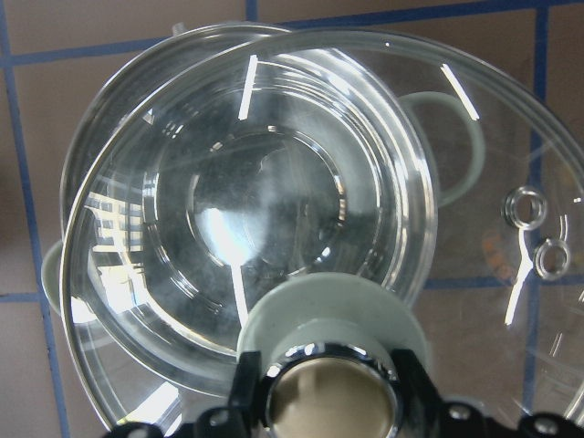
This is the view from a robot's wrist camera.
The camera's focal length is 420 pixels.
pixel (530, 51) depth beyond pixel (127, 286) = 4.6 in
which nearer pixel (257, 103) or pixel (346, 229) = pixel (257, 103)
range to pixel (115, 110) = 10.3 in
